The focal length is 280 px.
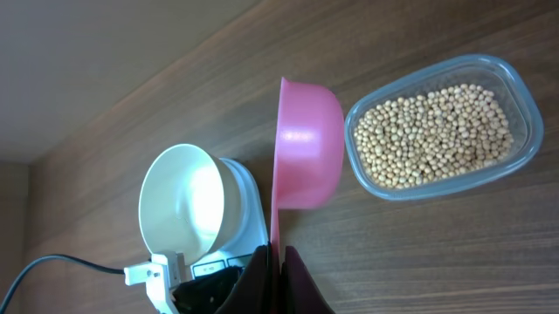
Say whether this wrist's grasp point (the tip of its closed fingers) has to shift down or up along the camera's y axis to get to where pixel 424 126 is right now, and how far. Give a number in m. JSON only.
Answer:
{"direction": "up", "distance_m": 0.067}

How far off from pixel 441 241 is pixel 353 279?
113 millimetres

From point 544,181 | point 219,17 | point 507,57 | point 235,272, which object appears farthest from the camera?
point 219,17

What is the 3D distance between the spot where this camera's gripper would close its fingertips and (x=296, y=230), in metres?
0.315

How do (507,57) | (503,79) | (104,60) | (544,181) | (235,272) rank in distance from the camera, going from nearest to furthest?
(503,79), (544,181), (507,57), (235,272), (104,60)

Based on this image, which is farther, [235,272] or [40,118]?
[40,118]

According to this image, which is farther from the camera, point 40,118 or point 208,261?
point 40,118

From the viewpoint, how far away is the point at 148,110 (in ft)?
2.059

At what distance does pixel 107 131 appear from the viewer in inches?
27.71

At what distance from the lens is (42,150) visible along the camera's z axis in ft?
2.749

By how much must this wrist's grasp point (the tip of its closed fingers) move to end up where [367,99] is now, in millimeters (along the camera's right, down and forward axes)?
(97, -96, 208)

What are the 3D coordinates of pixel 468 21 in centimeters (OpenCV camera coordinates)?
(22.7, -16.0, 33.1)

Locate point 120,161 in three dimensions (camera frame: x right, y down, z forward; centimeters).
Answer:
(-36.0, 1.2, 65.2)

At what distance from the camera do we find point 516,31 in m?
0.306

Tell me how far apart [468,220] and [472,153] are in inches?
2.96

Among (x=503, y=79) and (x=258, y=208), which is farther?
(x=258, y=208)

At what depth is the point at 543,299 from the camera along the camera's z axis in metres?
0.262

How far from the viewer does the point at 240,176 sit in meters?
0.422

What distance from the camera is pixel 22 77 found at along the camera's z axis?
555 mm

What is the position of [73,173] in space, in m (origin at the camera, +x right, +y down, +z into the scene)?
(-0.551, 0.045, 0.763)

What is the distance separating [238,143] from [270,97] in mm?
94

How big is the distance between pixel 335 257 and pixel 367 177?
0.429 ft

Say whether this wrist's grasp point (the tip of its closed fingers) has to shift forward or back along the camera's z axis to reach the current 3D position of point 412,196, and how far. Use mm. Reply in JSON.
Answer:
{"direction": "forward", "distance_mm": 175}

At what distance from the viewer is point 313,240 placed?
38.5 centimetres

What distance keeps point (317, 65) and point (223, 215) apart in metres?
0.258

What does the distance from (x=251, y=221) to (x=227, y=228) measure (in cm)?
5.7

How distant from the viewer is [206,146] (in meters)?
0.518
